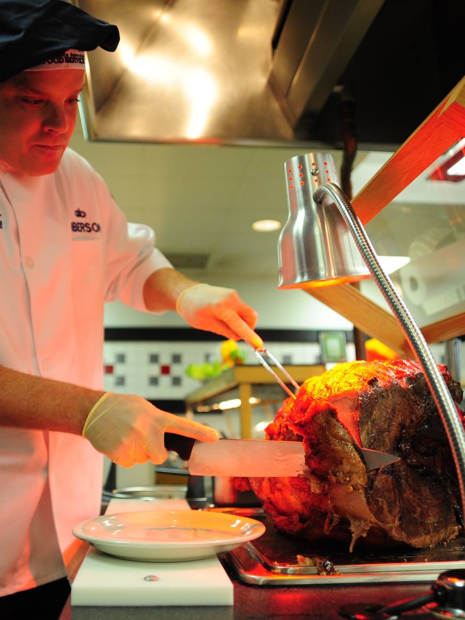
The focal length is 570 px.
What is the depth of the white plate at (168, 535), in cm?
104.0
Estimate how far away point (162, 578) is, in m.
0.79
